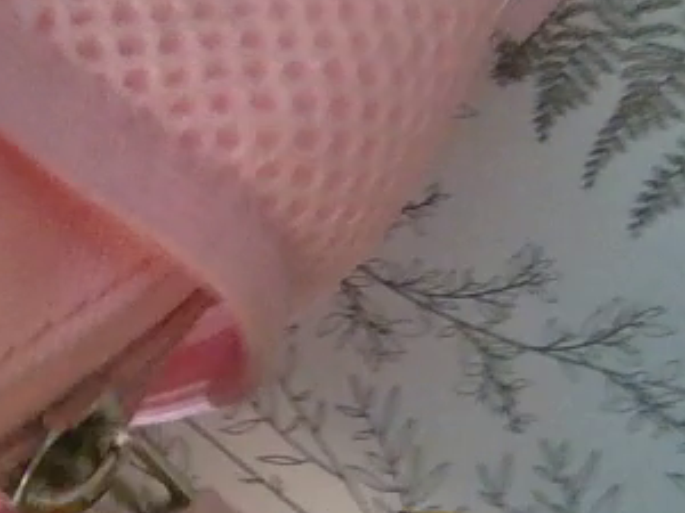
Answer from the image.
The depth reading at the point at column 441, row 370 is 17cm.
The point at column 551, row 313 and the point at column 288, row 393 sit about 5cm from each other.
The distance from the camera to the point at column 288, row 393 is 17cm.
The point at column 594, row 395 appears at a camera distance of 17cm.
